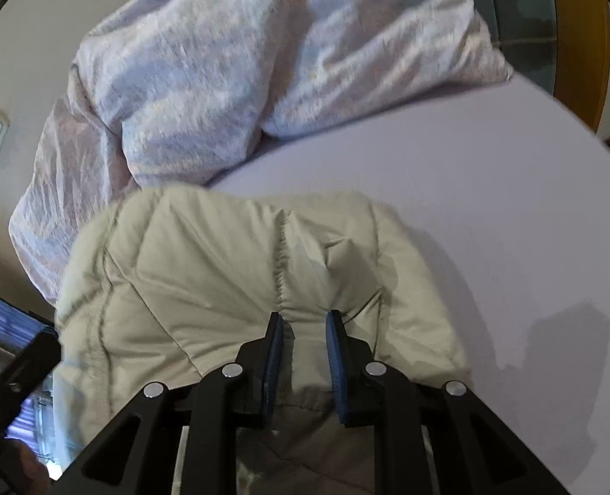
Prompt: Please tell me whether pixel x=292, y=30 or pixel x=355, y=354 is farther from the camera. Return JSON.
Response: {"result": "pixel x=292, y=30"}

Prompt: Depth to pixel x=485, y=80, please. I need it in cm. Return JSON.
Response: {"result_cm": 22.0}

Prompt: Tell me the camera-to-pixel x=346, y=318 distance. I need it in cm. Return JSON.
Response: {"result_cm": 10.9}

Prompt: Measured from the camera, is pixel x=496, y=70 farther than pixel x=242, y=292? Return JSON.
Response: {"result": true}

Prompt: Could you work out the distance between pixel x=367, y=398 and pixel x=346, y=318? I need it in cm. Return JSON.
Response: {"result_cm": 4.5}

